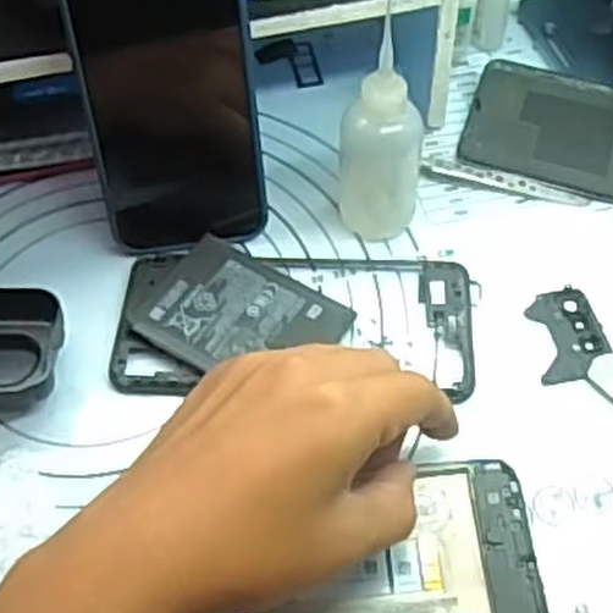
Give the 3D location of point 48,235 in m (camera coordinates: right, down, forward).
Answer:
(-0.128, -0.036, 0.455)

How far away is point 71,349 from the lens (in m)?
0.42

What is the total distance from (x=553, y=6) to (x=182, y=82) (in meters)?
0.23

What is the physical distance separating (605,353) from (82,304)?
0.794 ft

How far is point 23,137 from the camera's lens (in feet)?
1.53

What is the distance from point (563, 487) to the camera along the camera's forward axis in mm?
374

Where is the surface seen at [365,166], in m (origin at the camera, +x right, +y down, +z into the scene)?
(0.027, -0.065, 0.414)

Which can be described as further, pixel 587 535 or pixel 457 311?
pixel 457 311

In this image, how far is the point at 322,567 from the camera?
0.30 m

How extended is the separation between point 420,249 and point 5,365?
7.87 inches

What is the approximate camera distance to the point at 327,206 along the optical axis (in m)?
0.46

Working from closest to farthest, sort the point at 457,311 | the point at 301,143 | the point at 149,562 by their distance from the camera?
the point at 149,562
the point at 457,311
the point at 301,143

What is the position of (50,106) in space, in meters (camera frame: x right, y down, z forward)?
(-0.133, -0.105, 0.472)

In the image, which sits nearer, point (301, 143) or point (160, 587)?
point (160, 587)

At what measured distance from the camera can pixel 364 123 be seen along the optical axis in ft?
1.31

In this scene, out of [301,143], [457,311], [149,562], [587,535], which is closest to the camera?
[149,562]

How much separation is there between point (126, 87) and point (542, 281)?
10.88 inches

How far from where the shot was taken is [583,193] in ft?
1.49

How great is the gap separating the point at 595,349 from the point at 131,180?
30.4 cm

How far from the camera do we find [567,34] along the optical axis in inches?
20.47

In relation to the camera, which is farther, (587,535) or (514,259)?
(514,259)

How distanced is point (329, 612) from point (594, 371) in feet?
0.51

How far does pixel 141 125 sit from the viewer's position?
0.55m
